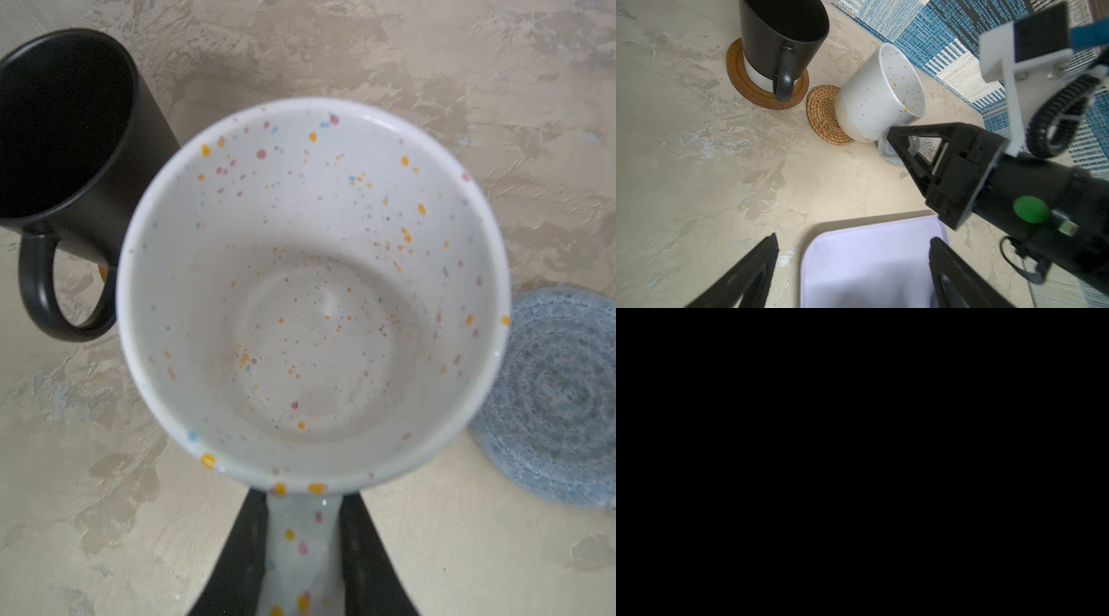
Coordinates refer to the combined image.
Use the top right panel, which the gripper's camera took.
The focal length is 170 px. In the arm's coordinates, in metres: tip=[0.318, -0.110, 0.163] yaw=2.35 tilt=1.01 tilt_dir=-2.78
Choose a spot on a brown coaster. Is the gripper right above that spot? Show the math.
Brown coaster: pixel (741, 77)
Going straight down, the gripper lands at: (783, 240)
Gap right in the picture ~ -0.085 m
Gap up in the picture ~ 0.180 m
Picture right, in the arm's axes = (cos(yaw), sin(yaw)) = (cos(2.35), sin(2.35)) = (-0.703, 0.711)
Picture up, in the arm's axes = (-sin(yaw), cos(yaw)) = (-0.711, -0.703)
Move = gap right * picture right + gap up * picture up = -0.085 * (-0.703, 0.711) + 0.180 * (-0.711, -0.703) = (-0.068, -0.187) m
Goal = tip + move = (0.318, -0.110) + (-0.068, -0.187) = (0.250, -0.297) m
Length of the move = sqrt((-0.068)**2 + (-0.187)**2) = 0.199 m
Lined up (within 0.02 m)? 0.199 >= 0.02, so no
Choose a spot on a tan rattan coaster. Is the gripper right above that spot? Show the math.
Tan rattan coaster: pixel (824, 114)
Going straight down, the gripper lands at: (783, 240)
Gap right in the picture ~ 0.034 m
Gap up in the picture ~ 0.174 m
Picture right, in the arm's axes = (cos(yaw), sin(yaw)) = (cos(2.35), sin(2.35)) = (-0.703, 0.711)
Picture up, in the arm's axes = (-sin(yaw), cos(yaw)) = (-0.711, -0.703)
Move = gap right * picture right + gap up * picture up = 0.034 * (-0.703, 0.711) + 0.174 * (-0.711, -0.703) = (-0.148, -0.098) m
Goal = tip + move = (0.318, -0.110) + (-0.148, -0.098) = (0.170, -0.208) m
Length of the move = sqrt((-0.148)**2 + (-0.098)**2) = 0.178 m
Lined up (within 0.02 m)? 0.178 >= 0.02, so no
